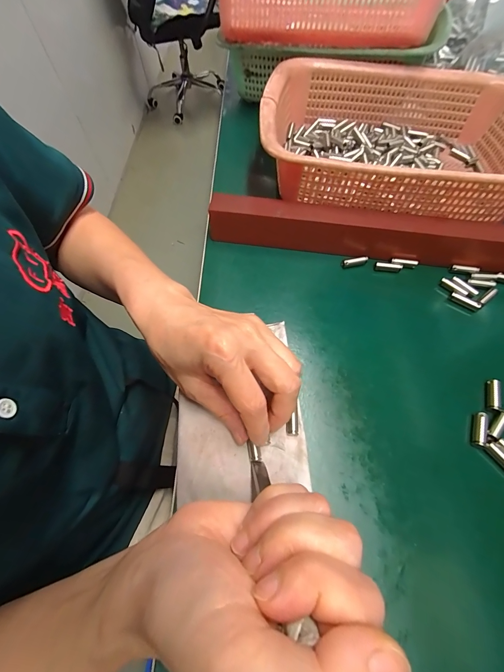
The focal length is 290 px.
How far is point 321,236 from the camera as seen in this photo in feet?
0.926

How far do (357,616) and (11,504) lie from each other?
0.192 metres

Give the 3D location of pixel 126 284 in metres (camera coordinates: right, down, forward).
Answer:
(-0.096, -0.039, 0.220)

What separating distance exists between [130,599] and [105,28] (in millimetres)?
2647

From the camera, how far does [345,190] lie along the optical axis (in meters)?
0.282

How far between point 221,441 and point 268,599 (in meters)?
0.108

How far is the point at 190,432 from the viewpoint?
19.8 centimetres

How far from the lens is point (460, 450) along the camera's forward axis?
53.6 cm

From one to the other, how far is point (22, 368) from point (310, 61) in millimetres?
444

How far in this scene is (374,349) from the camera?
0.635 meters

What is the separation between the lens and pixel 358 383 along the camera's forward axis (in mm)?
660

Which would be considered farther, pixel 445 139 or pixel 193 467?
pixel 445 139

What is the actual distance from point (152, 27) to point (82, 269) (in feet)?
7.174

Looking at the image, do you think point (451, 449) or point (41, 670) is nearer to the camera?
point (41, 670)

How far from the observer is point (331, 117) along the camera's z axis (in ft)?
1.282

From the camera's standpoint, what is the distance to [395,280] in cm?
29.6

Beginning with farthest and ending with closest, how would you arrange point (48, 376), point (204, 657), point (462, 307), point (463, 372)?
point (463, 372) > point (462, 307) > point (48, 376) > point (204, 657)

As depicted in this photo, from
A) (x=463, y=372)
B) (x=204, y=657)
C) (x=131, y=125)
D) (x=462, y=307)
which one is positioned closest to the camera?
(x=204, y=657)

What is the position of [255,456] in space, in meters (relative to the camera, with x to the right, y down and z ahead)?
(0.002, 0.079, 0.189)

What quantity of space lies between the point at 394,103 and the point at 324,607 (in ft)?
1.651

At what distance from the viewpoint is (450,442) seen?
0.541 meters

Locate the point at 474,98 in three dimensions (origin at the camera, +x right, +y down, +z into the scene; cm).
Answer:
(27.1, -28.9, 35.1)

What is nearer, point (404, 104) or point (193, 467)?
point (193, 467)
